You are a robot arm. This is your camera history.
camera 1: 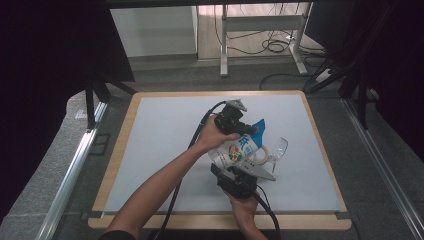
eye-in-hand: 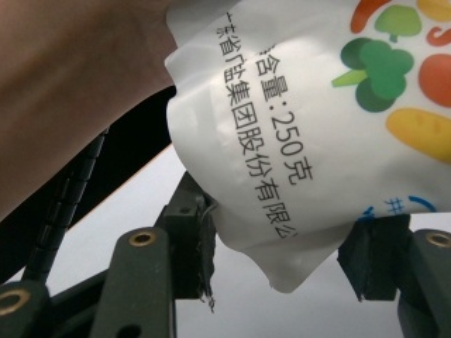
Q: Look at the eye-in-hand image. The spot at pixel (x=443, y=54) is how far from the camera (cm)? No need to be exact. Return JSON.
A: {"value_cm": 7}
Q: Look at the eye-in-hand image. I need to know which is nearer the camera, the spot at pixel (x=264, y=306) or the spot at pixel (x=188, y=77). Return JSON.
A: {"value": "spot at pixel (x=188, y=77)"}
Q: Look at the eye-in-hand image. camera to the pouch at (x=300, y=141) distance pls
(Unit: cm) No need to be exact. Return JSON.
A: {"value_cm": 9}
